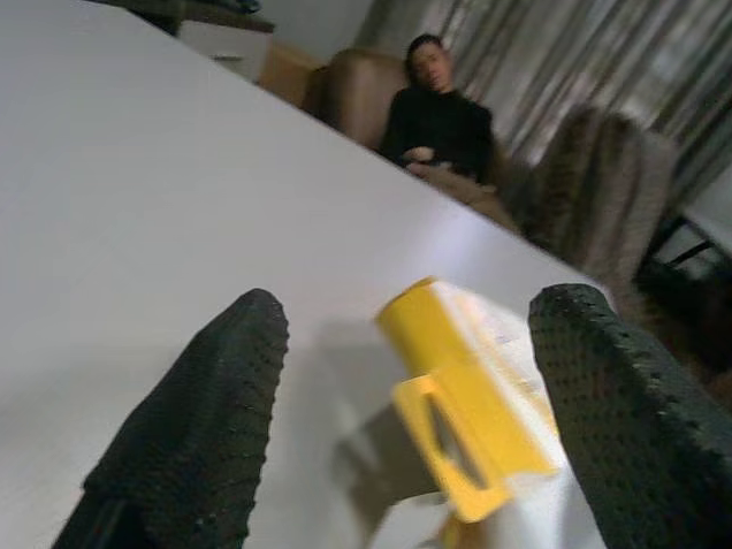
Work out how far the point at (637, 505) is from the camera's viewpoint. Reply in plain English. The point at (637, 505) appears at a camera distance of 0.065 meters.
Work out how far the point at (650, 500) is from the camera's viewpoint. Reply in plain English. The point at (650, 500) appears at a camera distance of 0.062 meters.
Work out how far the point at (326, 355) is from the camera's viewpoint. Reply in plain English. The point at (326, 355) appears at a camera distance of 0.234 meters.
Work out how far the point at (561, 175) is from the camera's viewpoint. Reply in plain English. The point at (561, 175) appears at a camera distance of 0.898 meters.
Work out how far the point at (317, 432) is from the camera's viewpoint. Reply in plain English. The point at (317, 432) appears at a camera distance of 0.195 meters.
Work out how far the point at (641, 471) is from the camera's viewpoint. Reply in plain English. The point at (641, 471) appears at a camera distance of 0.064 meters.
